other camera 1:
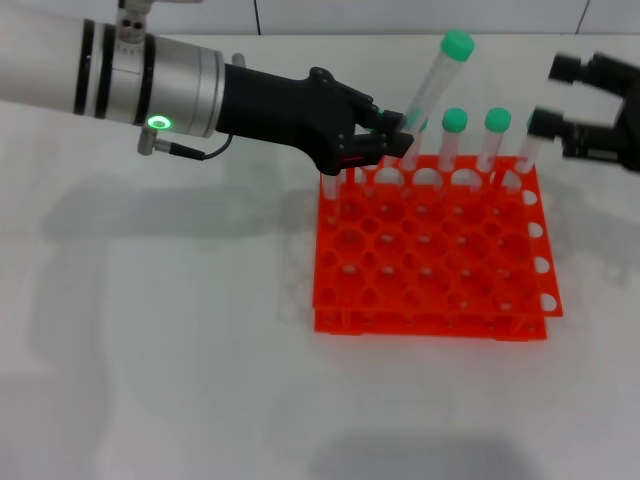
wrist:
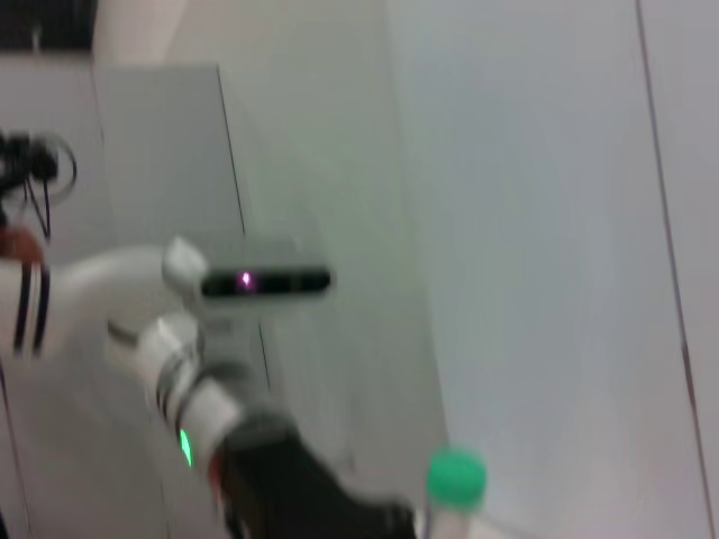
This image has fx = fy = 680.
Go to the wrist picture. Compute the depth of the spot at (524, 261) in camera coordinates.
About 2.6 ft
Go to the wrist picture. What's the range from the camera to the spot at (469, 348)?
About 3.1 ft
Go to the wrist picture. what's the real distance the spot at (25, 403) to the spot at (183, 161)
About 2.8 ft
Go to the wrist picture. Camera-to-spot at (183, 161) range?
About 6.4 ft
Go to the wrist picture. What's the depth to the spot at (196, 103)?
About 6.4 ft
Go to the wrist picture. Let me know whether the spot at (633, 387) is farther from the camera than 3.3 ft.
No
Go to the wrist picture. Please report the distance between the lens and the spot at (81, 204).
About 6.2 ft
